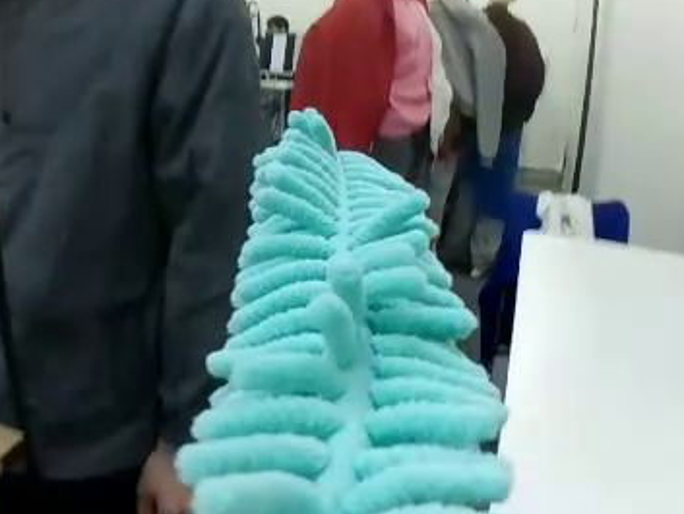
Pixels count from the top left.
From the lens, the surface at (x=630, y=132) is about 3.24 meters away.
A straight line from the surface at (x=303, y=68) to the surface at (x=588, y=208) would be 1.09 meters long.
The surface at (x=303, y=68) appears at a camera distance of 2.24 meters.
Between the surface at (x=588, y=208) and the surface at (x=10, y=274), the one closer to the camera is the surface at (x=10, y=274).
Looking through the camera, the surface at (x=671, y=175) is about 3.23 meters away.
The surface at (x=103, y=249) sits 0.66 meters from the camera.
From the surface at (x=671, y=175) to the surface at (x=229, y=61) it is 3.15 meters.
The surface at (x=229, y=61) has a depth from the camera of 0.64 meters.
